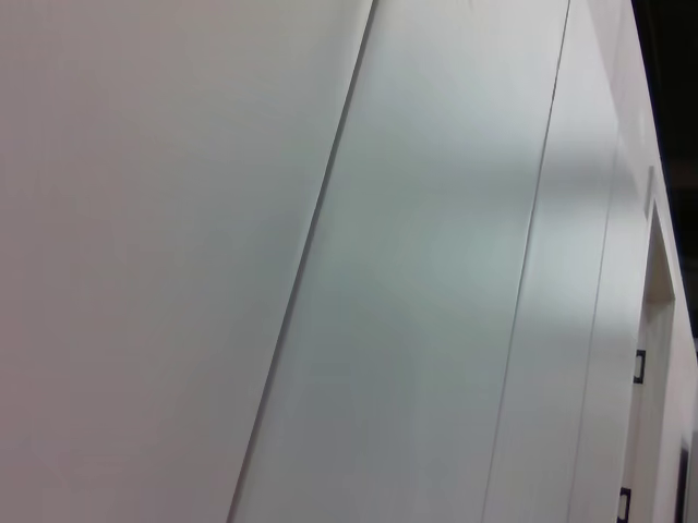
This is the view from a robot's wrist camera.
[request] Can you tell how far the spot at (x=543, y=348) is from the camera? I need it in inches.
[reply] 35.5 inches
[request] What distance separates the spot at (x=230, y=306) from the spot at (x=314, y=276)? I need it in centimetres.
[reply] 7.7 centimetres
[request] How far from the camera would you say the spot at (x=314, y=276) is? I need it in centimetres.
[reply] 43.5 centimetres
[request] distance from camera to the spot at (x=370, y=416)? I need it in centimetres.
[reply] 50.4 centimetres
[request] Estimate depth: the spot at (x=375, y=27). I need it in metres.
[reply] 0.487 metres
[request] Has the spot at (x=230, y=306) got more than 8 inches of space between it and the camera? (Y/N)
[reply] Y
